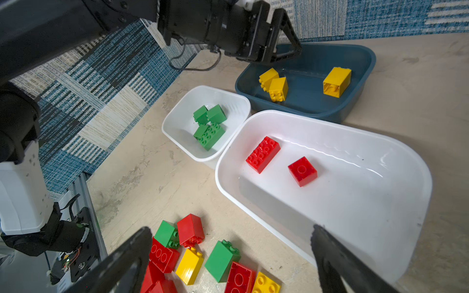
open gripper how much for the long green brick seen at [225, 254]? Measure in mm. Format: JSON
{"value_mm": 35}
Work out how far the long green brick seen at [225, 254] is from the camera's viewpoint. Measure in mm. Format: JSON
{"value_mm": 243}
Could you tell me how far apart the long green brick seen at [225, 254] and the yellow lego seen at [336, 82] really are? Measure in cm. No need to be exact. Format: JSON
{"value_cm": 34}
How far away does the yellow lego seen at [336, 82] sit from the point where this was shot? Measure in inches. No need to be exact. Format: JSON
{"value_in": 12}
